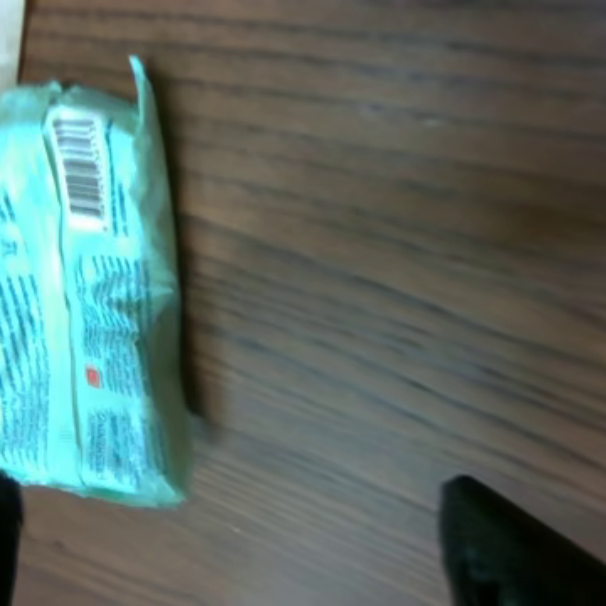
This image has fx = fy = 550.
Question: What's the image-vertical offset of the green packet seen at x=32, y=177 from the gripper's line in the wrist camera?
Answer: 4.3 cm up

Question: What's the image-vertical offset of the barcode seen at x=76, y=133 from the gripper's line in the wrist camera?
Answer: 5.3 cm up

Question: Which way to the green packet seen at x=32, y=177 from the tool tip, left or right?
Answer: left

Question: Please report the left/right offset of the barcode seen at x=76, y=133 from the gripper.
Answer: 4.0 cm to the left

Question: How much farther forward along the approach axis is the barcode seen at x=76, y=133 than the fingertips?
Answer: 6.1 cm

